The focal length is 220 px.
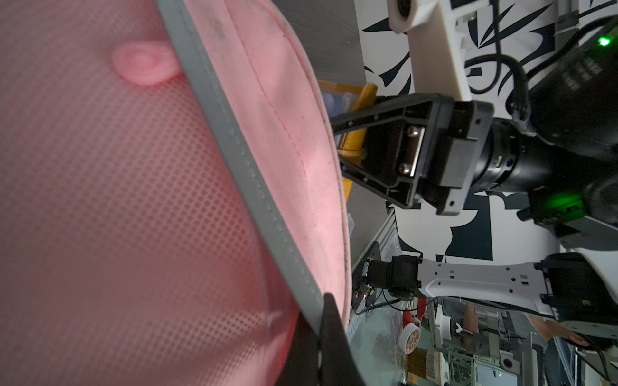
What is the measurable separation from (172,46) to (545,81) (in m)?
0.208

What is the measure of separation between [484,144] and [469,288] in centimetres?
34.7

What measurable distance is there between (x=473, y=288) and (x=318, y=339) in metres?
0.432

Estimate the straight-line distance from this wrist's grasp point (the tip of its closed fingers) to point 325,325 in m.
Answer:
0.021

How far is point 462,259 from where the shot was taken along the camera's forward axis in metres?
0.732

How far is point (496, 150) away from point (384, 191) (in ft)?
0.252

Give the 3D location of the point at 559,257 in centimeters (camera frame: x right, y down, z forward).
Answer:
(37.1, 10.5, 32.8)

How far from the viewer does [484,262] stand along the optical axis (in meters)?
0.695

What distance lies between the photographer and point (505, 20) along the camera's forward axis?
0.527 m

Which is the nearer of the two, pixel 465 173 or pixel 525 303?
pixel 465 173

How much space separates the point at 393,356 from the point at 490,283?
0.508 m

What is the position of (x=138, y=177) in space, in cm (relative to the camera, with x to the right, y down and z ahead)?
(-4.7, -0.2, 5.6)

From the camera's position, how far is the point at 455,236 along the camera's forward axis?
72.2cm

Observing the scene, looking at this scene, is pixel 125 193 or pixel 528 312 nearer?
pixel 125 193

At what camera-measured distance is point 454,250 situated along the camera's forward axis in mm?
739

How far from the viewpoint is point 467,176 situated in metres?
0.139

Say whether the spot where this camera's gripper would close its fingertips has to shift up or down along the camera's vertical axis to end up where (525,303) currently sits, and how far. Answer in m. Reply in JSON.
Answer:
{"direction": "down", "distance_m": 0.121}

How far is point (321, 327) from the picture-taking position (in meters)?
0.071

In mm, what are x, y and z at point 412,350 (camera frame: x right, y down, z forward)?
(341, 552, 766)

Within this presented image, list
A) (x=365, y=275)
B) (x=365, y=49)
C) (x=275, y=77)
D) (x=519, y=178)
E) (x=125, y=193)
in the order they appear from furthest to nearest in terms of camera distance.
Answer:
1. (x=365, y=49)
2. (x=365, y=275)
3. (x=519, y=178)
4. (x=275, y=77)
5. (x=125, y=193)

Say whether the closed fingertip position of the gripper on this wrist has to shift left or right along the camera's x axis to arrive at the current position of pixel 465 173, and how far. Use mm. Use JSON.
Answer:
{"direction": "right", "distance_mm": 96}

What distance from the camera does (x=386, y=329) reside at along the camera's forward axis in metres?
0.678

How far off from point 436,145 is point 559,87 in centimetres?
7.8

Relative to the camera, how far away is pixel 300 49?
0.382ft

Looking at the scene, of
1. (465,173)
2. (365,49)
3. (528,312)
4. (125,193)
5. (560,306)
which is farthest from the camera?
(365,49)

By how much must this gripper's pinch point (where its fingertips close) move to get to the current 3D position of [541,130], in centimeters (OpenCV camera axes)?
(15.3, -8.5, 5.2)

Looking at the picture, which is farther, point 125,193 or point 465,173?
point 465,173
